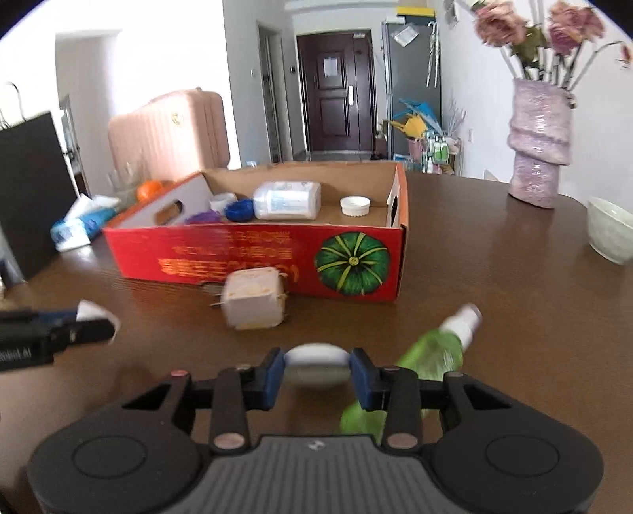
Prompt: From the camera's point of view, is the spot at pixel 544,209 more than 100 centimetres away? Return a boolean.
Response: false

Prompt: quick q: the spot at pixel 237,97 under 100 centimetres from the cam? Return a boolean.
Response: false

Prompt: Okay, the spot at pixel 492,259 versus the spot at pixel 254,488: which one's closer to the camera? Answer in a sentence.
Response: Of the spot at pixel 492,259 and the spot at pixel 254,488, the shallower in depth is the spot at pixel 254,488.

